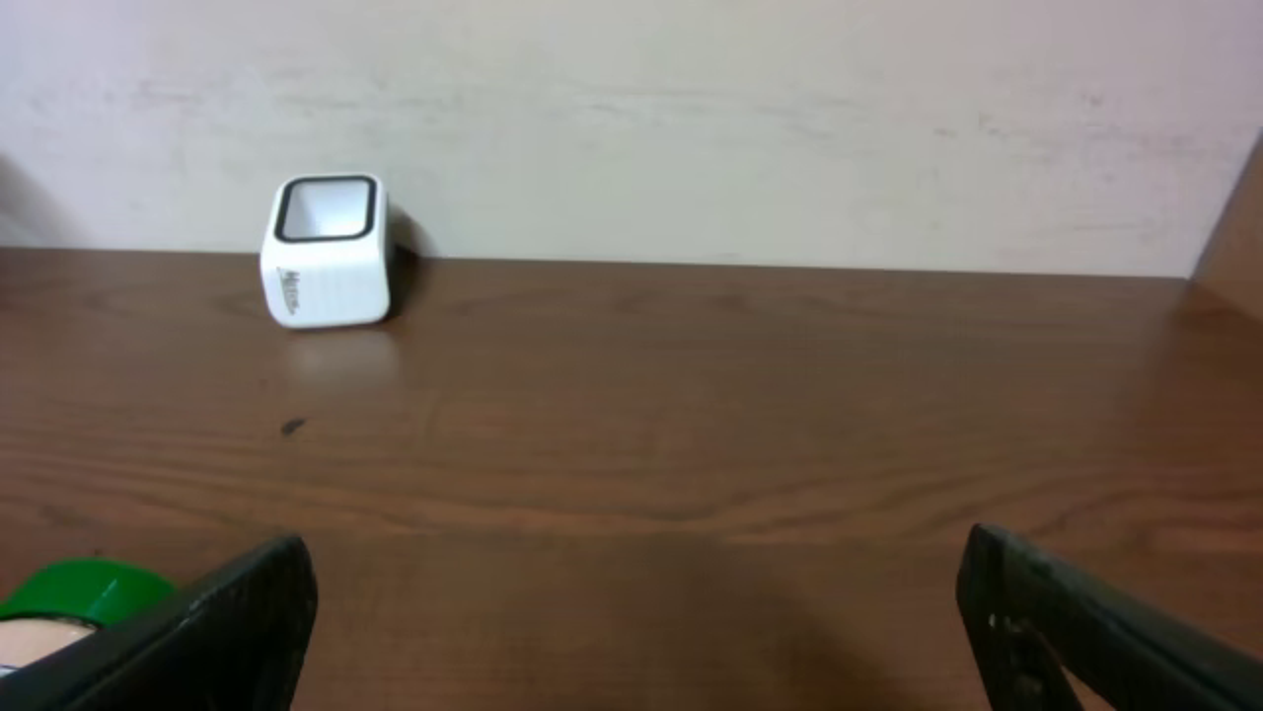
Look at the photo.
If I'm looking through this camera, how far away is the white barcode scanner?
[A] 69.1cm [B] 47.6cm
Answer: B
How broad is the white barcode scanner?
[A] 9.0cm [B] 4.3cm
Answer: A
